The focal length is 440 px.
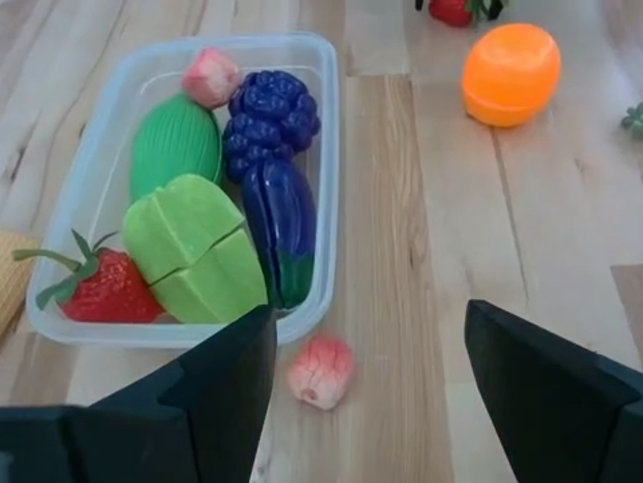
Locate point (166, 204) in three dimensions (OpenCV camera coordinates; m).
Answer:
(-0.062, -0.015, 0.175)

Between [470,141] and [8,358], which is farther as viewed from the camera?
[470,141]

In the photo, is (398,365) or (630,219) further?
(630,219)

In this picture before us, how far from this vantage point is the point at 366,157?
0.847ft

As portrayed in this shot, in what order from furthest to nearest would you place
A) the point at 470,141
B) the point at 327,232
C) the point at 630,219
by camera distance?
the point at 470,141, the point at 630,219, the point at 327,232

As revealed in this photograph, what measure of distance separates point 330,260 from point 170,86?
156mm

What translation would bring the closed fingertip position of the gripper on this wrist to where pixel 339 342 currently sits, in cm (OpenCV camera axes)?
(-0.4, 2.3, 7.7)

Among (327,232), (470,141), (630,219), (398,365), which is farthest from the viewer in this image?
(470,141)

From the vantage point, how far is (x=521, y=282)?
211 mm

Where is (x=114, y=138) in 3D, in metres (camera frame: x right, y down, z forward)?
(-0.103, -0.051, 0.218)

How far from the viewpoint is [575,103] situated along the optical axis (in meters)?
0.265

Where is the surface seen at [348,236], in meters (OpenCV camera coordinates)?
(0.015, -0.002, 0.233)

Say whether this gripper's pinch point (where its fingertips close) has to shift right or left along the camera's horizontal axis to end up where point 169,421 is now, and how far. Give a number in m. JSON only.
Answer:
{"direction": "left", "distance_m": 0.031}

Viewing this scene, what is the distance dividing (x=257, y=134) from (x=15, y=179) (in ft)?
0.555

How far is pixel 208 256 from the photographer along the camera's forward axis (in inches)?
6.95

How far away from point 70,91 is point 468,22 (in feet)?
0.942

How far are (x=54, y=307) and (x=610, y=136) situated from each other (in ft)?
0.975

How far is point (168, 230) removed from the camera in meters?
0.171

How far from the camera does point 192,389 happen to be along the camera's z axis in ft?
0.207

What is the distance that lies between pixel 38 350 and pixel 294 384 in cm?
13.4

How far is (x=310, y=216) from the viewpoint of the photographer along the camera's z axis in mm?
209

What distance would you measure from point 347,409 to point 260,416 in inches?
4.30

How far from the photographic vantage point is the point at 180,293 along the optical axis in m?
0.177

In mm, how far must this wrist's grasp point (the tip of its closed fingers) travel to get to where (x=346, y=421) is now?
97

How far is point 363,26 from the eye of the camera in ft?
1.049

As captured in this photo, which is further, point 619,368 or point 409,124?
point 409,124

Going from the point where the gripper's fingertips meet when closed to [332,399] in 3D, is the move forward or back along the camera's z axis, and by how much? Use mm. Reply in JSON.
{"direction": "forward", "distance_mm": 70}
